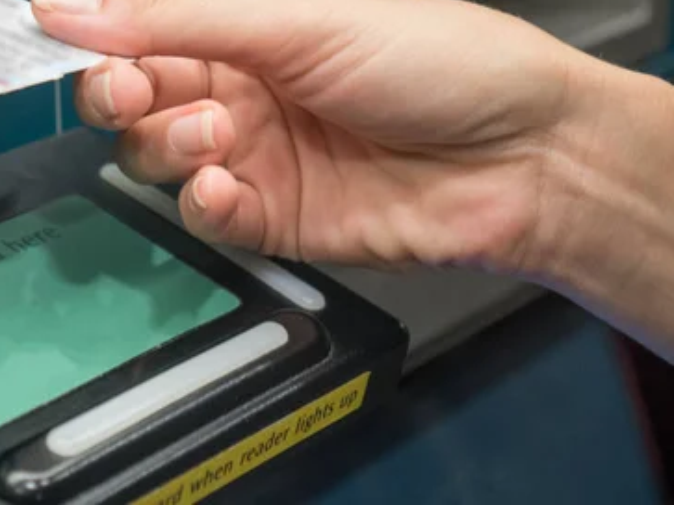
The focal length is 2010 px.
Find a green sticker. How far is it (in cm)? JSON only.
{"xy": [15, 312], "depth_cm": 45.0}
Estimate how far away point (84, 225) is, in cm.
48.4
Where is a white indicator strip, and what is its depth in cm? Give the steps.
Pixel: (164, 390)
Edges: (49, 448), (285, 329)
Span in pixels = sqrt((285 - 49)^2 + (448 - 329)^2) = 264 px
Physical span ≈ 5.6 cm
Depth = focal length * physical span / span in pixels = 2010 * 5.6 / 264 = 42.6 cm
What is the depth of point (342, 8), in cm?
47.3
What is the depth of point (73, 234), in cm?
48.0
